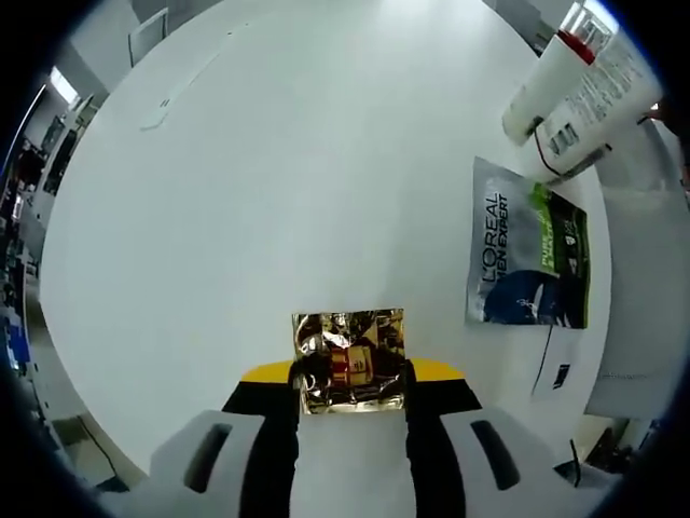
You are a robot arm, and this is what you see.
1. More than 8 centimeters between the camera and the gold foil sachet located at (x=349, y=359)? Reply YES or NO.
YES
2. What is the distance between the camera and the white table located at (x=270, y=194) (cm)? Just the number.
13.8
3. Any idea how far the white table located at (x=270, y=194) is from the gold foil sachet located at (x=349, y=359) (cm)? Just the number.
11.2
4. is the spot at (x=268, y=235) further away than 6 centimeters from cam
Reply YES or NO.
YES
